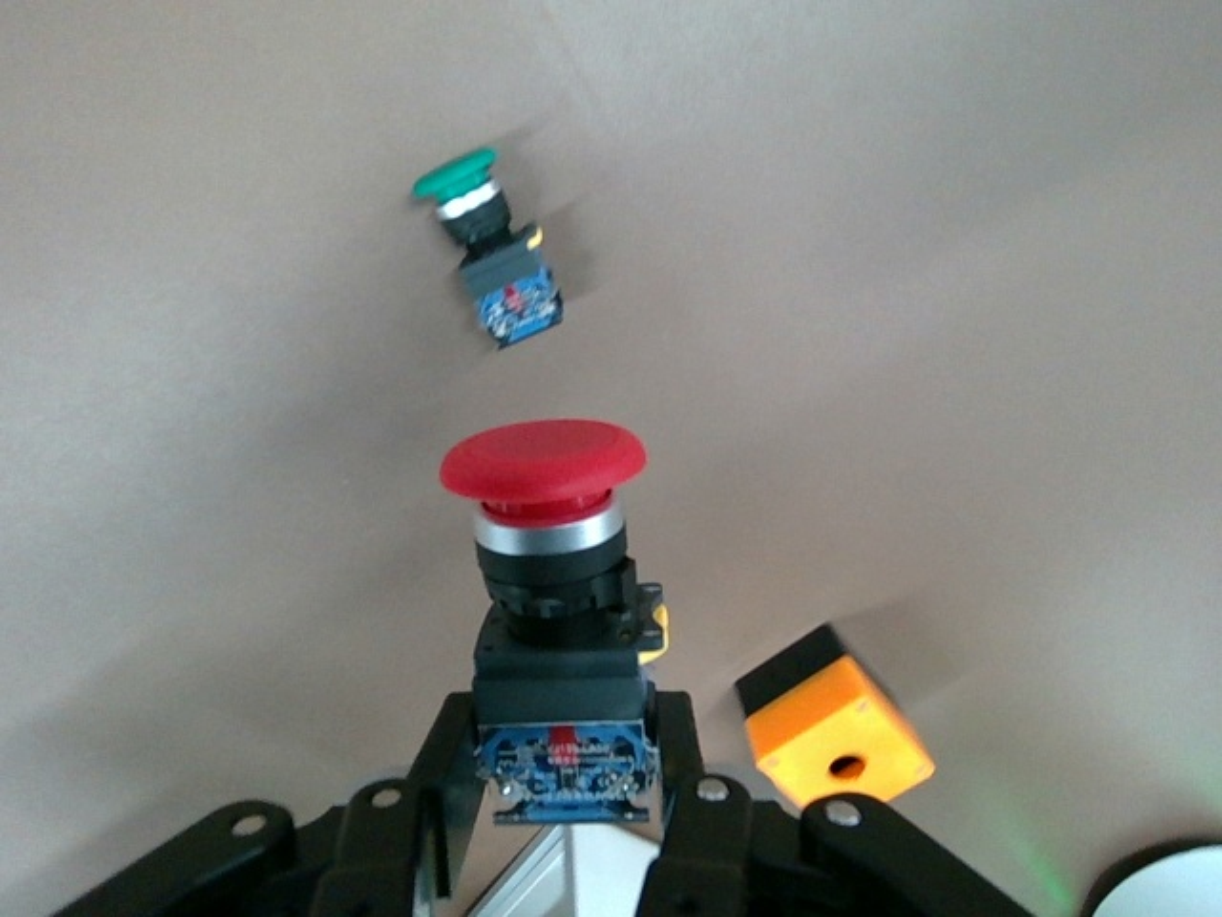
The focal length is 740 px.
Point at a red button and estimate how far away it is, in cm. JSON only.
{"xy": [537, 472], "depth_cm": 13.8}
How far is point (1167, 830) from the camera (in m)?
0.549
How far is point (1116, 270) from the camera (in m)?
0.358
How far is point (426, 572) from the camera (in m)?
0.412
